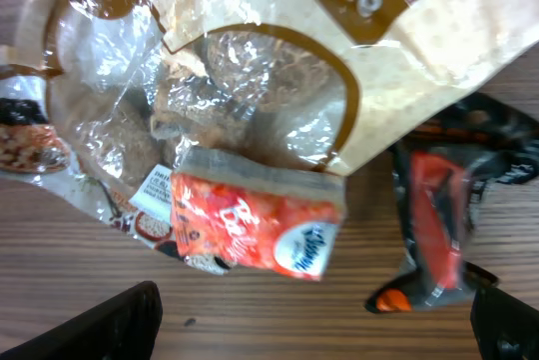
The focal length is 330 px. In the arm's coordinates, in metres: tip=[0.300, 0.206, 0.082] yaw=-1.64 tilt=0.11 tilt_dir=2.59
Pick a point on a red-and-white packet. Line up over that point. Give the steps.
Red-and-white packet: pixel (258, 214)
Spot straight below the gripper: (321, 222)
Gap right in the picture ≈ -0.024 m
Gap up in the picture ≈ 0.005 m
Picture right, in the arm's axes = (cos(yaw), sin(yaw)) = (cos(-1.64), sin(-1.64)) = (-0.069, -0.998)
Picture up, in the arm's axes = (-sin(yaw), cos(yaw)) = (0.998, -0.069)
Move = gap right × picture right + gap up × picture up = -0.024 × (-0.069, -0.998) + 0.005 × (0.998, -0.069) = (0.007, 0.024) m
New position = tip + move = (0.300, 0.206) + (0.007, 0.024) = (0.307, 0.230) m
Length of the move = √(0.007² + 0.024²) = 0.025 m
Lined up already (within 0.02 m)? 0.025 ≥ 0.02, so no
